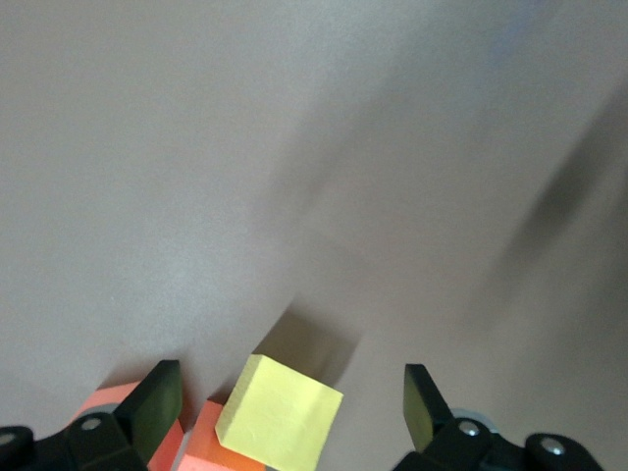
Q1. Which way is the yellow block near <278, 414> from the gripper, left or right?
A1. Left.

Q2. In image terms, is the orange block near <206, 455> left of the end effector?
A2. Yes.

Q3. Robot, how far up or down in your own frame do you need to shift to line up with the orange block near <206, 455>?
A3. 10.0 cm down.

Q4. How far to go forward till I'm level with the yellow block near <278, 414>?
A4. 8.1 cm.

